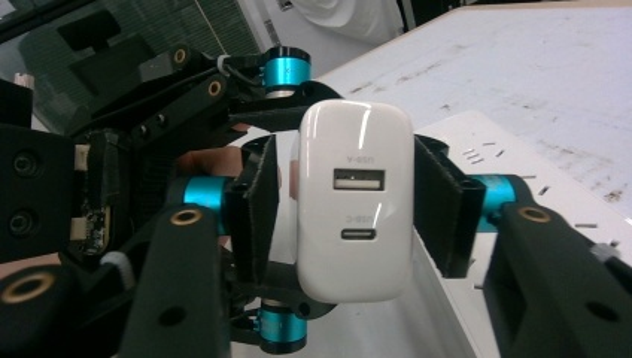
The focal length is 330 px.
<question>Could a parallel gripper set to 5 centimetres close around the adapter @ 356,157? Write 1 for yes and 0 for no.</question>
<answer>1</answer>
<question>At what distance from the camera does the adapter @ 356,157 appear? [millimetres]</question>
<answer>Maybe 78 millimetres.</answer>
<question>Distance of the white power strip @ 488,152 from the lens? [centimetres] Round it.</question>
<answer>It's 21 centimetres away.</answer>
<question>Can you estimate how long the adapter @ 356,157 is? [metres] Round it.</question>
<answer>Somewhere around 0.05 metres.</answer>
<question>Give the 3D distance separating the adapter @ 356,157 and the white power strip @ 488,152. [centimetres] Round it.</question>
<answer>Close to 17 centimetres.</answer>
